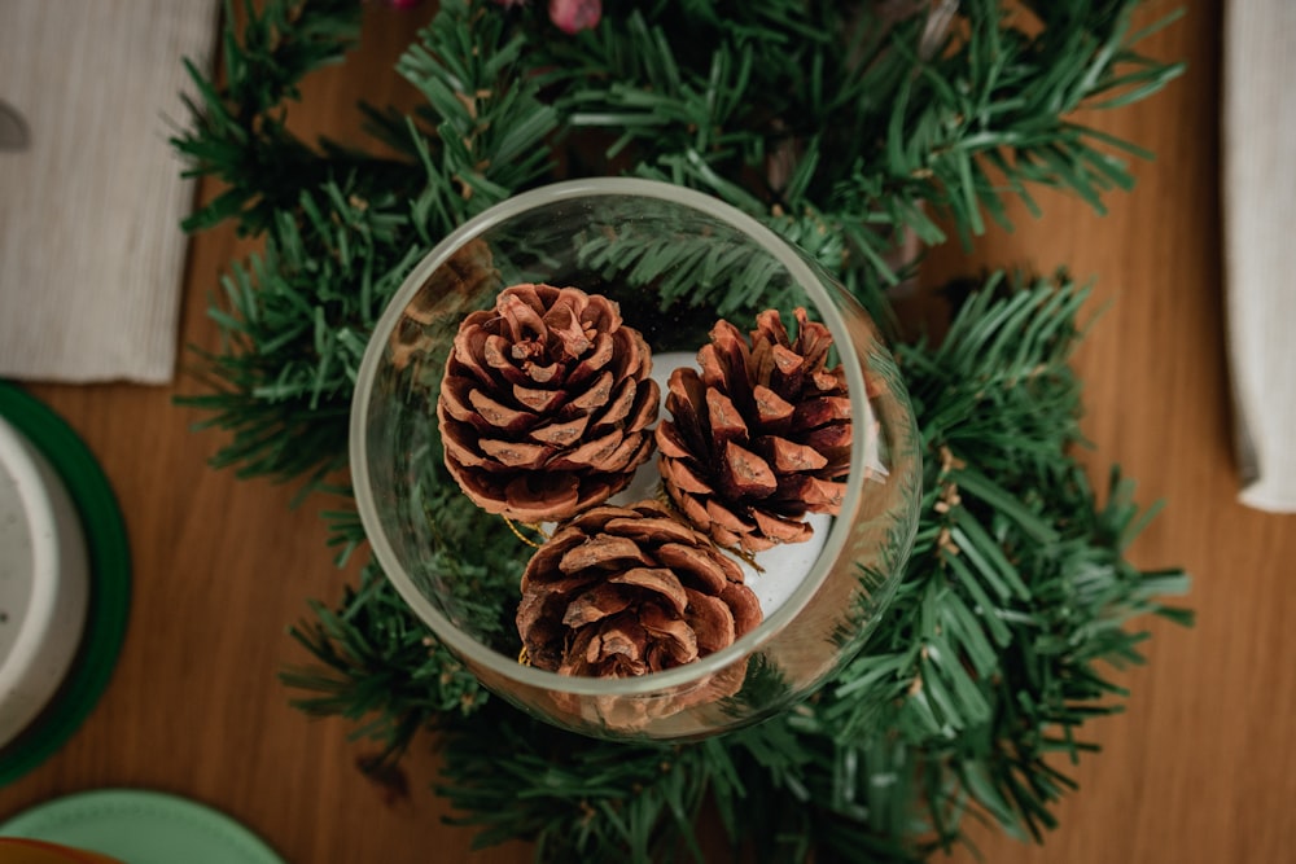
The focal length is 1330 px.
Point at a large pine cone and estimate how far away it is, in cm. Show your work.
Pixel: (758, 434)
Edge pixels: (732, 545), (797, 310)
Apparent span = sqrt((797 - 732)^2 + (545 - 310)^2) = 244 px
Real span ≈ 6.0 cm
Depth = focal length * real span / apparent span = 1330 * 6.0 / 244 = 32.7 cm
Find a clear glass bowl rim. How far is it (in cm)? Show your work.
Pixel: (376, 360)
Edge pixels: (524, 683), (683, 189)
Apparent span = sqrt((683 - 524)^2 + (683 - 189)^2) = 519 px
Real span ≈ 12.1 cm
Depth = focal length * real span / apparent span = 1330 * 12.1 / 519 = 31.0 cm
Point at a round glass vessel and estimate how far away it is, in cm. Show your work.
Pixel: (673, 319)
Edge pixels: (428, 257), (844, 661)
Apparent span = sqrt((844 - 428)^2 + (661 - 257)^2) = 580 px
Real span ≈ 14.7 cm
Depth = focal length * real span / apparent span = 1330 * 14.7 / 580 = 33.7 cm
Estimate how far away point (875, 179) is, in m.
0.40
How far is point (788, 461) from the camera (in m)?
0.32
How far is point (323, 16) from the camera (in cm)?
43.5
